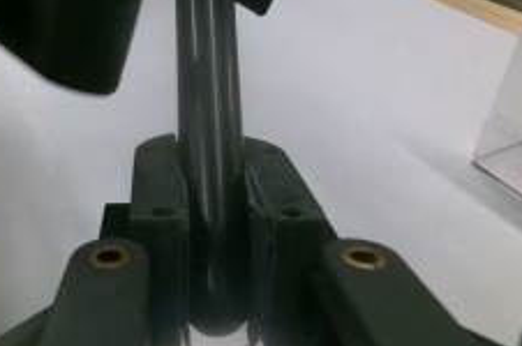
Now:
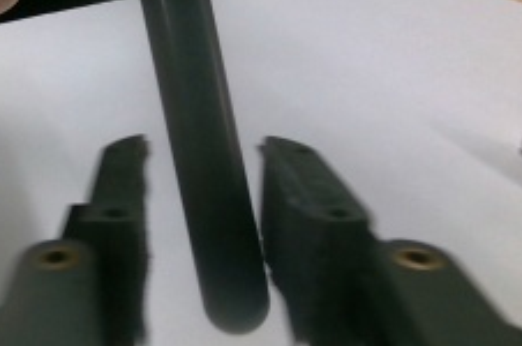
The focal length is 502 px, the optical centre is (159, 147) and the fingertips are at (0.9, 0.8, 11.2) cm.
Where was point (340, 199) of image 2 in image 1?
[296, 198]
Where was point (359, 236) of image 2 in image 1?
[311, 235]
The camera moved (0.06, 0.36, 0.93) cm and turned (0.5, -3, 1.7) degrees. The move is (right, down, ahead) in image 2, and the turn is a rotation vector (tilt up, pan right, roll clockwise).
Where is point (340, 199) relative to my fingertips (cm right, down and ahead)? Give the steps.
Same point in image 1: (296, 198)
Lens distortion: small
Corrected for the turn = (296, 198) rotated by (-0.5, 3, -1.7) degrees = (326, 199)
Shift in x = 326 − 340 = -14 px
Pixels from centre = 326 − 159 = 167 px
Depth = (focal length × move right − pixels from centre × move ahead) / shift = (502 × 0.06 − 167 × 0.93) / (-14) = (30.12 − 155.31) / (-14) = -125.19 / (-14) = 8.9 cm
Right of the camera = (x − centre x) × depth / focal length = (340 − 159) × 8.9 / 502 = 3.2 cm
Down from the camera = (y − centre y) × depth / focal length = (199 − 147) × 8.9 / 502 = 0.9 cm
From the fingertips = (right, down, depth) − fingertips = (3.2, 0.9, 8.9) − (0.9, 0.8, 11.2) = (2.3, 0.1, -2.3) cm
If I closed now, would that point be between the fingertips? maybe
